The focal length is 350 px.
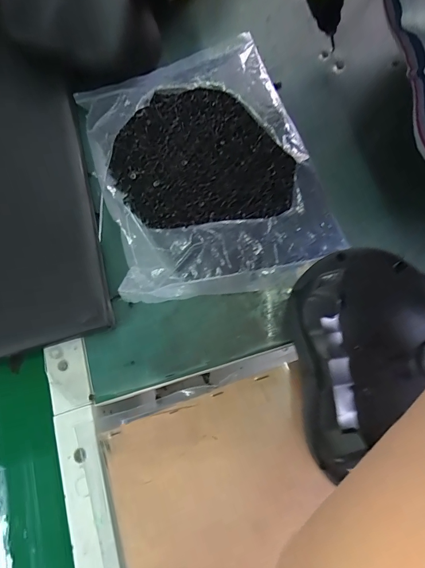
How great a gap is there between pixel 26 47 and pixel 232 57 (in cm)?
27.0

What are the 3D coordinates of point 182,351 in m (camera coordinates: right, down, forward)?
(-0.029, 0.066, 0.340)

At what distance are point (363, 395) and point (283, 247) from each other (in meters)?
0.147

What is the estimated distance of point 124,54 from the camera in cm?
41.8

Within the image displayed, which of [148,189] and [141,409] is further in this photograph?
[148,189]

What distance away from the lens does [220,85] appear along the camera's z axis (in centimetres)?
39.5

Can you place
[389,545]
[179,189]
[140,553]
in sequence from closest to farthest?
[389,545] < [140,553] < [179,189]

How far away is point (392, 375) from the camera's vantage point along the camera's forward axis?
26.4 centimetres

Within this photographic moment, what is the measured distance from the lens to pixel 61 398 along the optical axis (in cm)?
33.7

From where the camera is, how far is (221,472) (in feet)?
1.001

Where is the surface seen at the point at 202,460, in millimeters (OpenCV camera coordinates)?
(-9, 157, 310)

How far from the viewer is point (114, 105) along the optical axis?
1.291 ft

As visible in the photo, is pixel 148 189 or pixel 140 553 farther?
pixel 148 189

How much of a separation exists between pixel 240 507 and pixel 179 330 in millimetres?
162

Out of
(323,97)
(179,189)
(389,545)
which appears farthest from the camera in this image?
(323,97)

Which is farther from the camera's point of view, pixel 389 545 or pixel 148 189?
pixel 148 189

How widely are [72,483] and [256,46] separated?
50.7cm

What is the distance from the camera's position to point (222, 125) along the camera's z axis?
0.386 meters

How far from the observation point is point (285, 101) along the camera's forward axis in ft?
1.318

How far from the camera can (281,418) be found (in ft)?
1.035

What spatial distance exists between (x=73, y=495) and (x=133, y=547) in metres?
0.070

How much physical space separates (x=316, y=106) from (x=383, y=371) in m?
0.305

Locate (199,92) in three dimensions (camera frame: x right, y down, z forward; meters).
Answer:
(-0.014, -0.216, 0.392)
